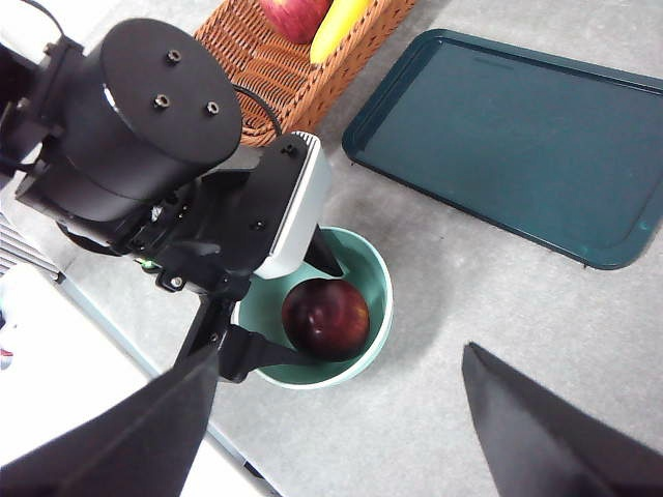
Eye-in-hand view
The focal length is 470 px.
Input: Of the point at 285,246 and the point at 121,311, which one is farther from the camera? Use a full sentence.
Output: In terms of distance to the camera, between the point at 121,311 and the point at 285,246 the larger belongs to the point at 121,311.
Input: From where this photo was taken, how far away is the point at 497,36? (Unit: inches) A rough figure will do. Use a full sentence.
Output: Measured from the camera, the point at 497,36 is 18 inches away.
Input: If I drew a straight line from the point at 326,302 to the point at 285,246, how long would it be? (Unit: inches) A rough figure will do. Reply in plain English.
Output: Straight-line distance, the point at 326,302 to the point at 285,246: 4 inches.
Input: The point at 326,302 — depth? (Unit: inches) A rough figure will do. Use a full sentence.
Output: The distance between the lens and the point at 326,302 is 12 inches.
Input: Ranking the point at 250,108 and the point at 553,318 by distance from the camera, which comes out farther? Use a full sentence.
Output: Between the point at 250,108 and the point at 553,318, the greater distance from the camera belongs to the point at 250,108.
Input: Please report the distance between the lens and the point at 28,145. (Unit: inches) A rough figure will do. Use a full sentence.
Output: The point at 28,145 appears at a camera distance of 7 inches.
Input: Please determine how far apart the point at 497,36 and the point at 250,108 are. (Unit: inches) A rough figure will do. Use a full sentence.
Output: A straight line from the point at 497,36 to the point at 250,108 would be 10 inches long.
